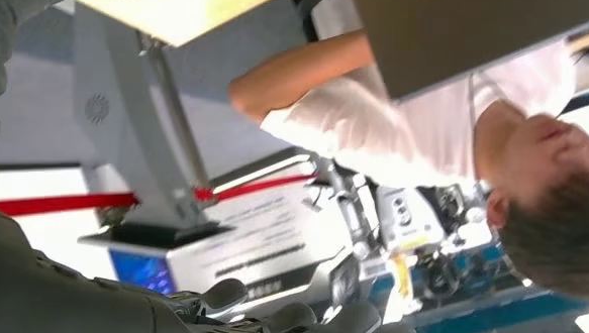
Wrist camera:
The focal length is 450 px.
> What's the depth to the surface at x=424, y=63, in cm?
About 29.5 centimetres.
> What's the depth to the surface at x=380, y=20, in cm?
About 30.9 centimetres.
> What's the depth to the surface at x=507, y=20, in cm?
About 27.9 centimetres.
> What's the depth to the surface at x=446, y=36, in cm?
About 29.2 centimetres.
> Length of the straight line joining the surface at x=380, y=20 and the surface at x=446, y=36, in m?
0.046 metres
